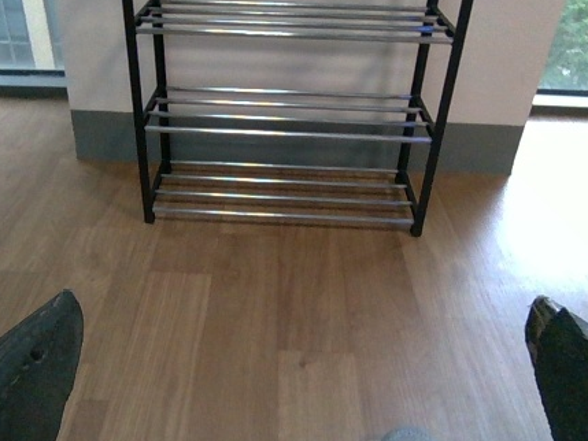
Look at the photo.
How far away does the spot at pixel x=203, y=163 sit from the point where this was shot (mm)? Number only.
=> 1072
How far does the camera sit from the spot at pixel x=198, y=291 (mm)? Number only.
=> 807
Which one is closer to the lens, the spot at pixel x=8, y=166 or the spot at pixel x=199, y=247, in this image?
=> spot at pixel x=199, y=247
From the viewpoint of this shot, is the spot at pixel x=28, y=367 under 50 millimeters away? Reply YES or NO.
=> NO
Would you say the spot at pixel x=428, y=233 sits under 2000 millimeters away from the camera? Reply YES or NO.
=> YES
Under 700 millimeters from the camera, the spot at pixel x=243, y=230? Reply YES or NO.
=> NO
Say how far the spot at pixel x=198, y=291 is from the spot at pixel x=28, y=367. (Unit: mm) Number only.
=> 741
